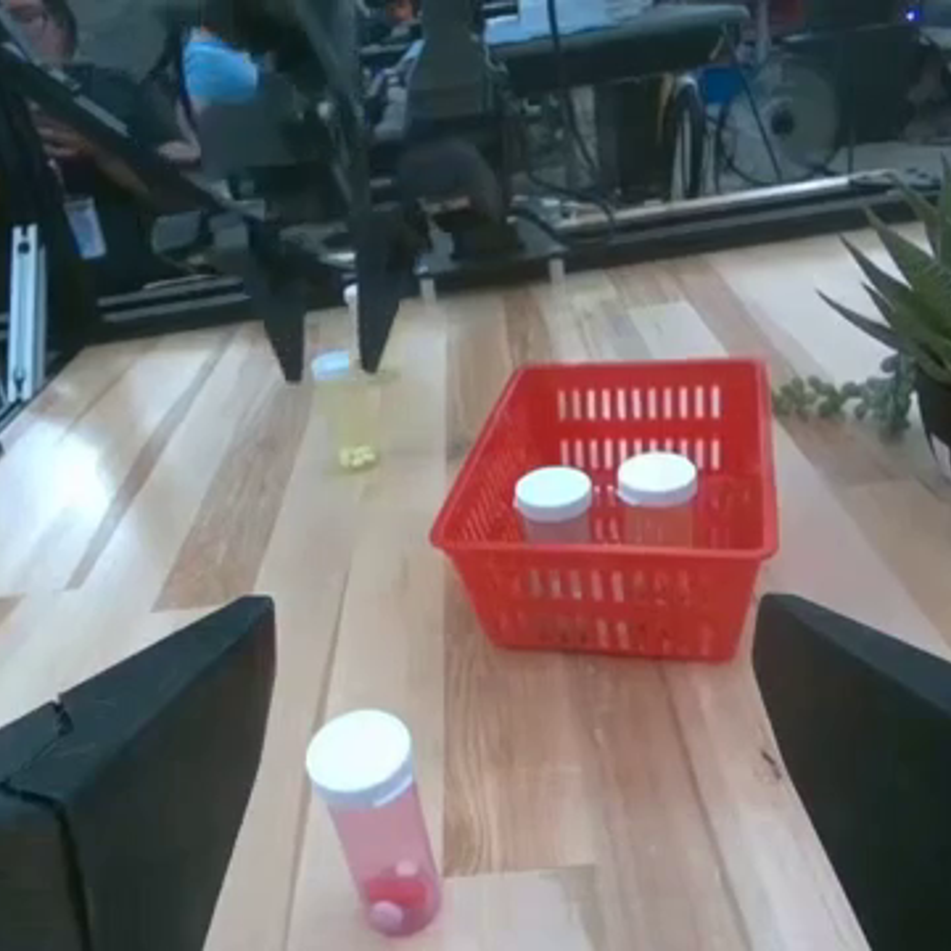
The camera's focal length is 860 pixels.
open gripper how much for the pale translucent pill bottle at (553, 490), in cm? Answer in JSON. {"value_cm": 2.5}
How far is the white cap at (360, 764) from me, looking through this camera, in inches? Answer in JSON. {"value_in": 8.1}
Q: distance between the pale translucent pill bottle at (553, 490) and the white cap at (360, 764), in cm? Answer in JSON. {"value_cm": 12.5}
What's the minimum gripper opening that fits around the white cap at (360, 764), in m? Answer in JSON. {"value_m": 0.025}
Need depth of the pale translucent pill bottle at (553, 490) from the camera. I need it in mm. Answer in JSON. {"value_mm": 295}
